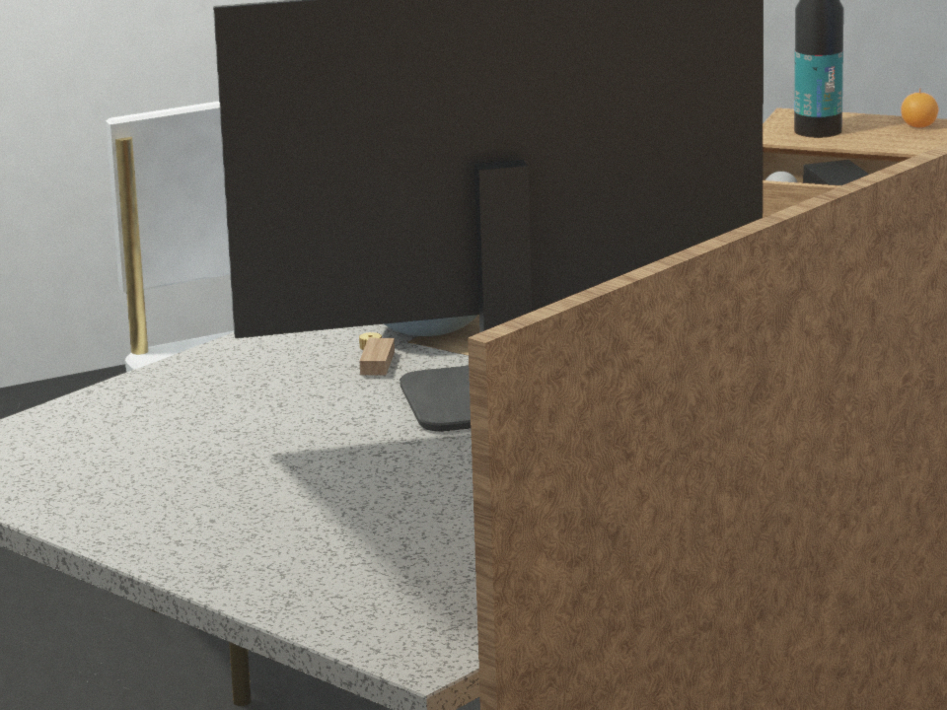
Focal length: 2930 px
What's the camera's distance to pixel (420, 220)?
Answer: About 323 centimeters.
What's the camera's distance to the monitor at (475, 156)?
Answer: About 322 centimeters.
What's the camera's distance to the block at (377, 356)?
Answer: About 341 centimeters.
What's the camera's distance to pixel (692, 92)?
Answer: About 324 centimeters.
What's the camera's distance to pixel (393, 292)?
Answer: About 325 centimeters.
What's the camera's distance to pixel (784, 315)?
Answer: About 276 centimeters.
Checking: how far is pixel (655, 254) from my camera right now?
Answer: About 330 centimeters.
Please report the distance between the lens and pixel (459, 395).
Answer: About 330 centimeters.
